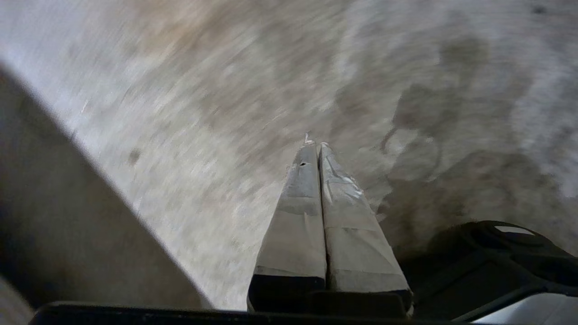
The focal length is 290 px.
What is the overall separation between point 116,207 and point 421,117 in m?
0.559

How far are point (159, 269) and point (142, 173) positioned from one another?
19.1 cm

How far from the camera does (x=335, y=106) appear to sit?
1.558 feet

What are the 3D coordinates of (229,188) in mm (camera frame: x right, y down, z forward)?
(-107, 38, 514)

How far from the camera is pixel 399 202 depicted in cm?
51.0

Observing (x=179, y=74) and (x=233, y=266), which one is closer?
(x=179, y=74)

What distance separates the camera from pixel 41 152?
1.684 feet

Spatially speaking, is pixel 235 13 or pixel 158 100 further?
pixel 158 100

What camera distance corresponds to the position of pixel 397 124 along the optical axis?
0.477m

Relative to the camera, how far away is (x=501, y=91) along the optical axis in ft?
1.506

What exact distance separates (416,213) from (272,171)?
26.4 centimetres

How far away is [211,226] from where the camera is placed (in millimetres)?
533

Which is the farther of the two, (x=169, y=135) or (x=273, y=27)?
(x=169, y=135)

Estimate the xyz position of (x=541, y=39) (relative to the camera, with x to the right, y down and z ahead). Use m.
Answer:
(0.384, -0.194, 0.439)

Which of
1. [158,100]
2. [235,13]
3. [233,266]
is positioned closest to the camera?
[235,13]

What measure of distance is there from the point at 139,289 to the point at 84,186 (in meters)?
0.224

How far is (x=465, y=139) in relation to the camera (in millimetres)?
479

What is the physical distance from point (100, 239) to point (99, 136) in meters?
0.197

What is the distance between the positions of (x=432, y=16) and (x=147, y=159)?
1.699ft

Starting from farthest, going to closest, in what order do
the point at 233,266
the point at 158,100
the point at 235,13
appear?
the point at 233,266 → the point at 158,100 → the point at 235,13

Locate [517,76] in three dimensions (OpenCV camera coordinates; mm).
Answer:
(358, -142, 453)

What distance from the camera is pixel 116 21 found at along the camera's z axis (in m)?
0.458

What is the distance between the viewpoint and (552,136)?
1.549 ft
